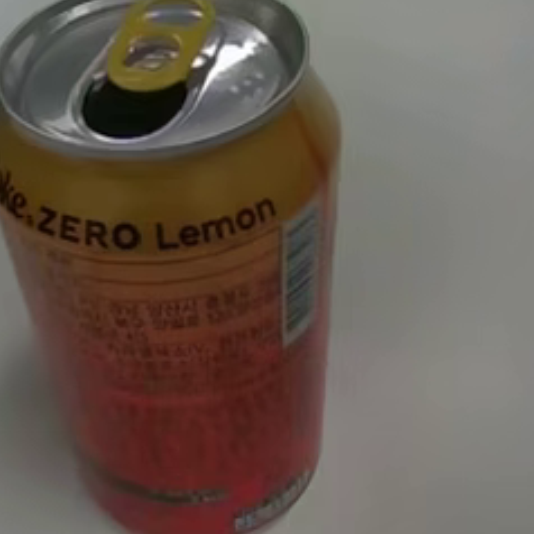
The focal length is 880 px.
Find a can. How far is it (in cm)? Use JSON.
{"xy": [173, 286], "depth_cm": 14.9}
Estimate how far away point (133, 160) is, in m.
0.138
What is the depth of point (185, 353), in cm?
16.3
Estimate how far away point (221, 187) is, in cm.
14.1
